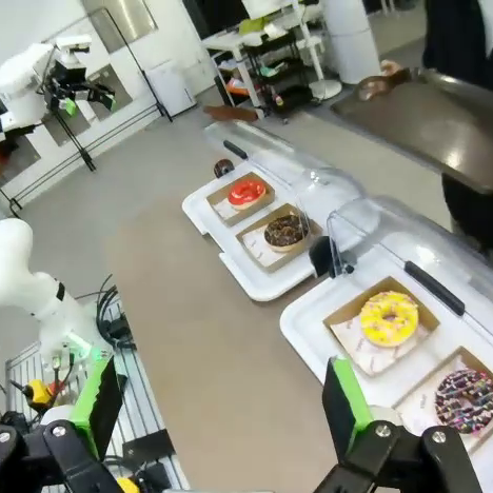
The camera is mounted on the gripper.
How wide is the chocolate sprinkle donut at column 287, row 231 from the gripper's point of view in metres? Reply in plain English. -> The chocolate sprinkle donut at column 287, row 231 is roughly 0.09 m across.
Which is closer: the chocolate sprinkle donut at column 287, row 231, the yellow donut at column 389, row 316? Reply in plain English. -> Between the chocolate sprinkle donut at column 287, row 231 and the yellow donut at column 389, row 316, the lens is nearest to the yellow donut.
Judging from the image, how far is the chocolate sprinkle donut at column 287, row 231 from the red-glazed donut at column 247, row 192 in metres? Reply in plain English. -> As the crow flies, the chocolate sprinkle donut at column 287, row 231 to the red-glazed donut at column 247, row 192 is 0.19 m.
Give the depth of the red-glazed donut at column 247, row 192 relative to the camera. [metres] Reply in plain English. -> Relative to the camera, the red-glazed donut at column 247, row 192 sits at a depth of 0.91 m.
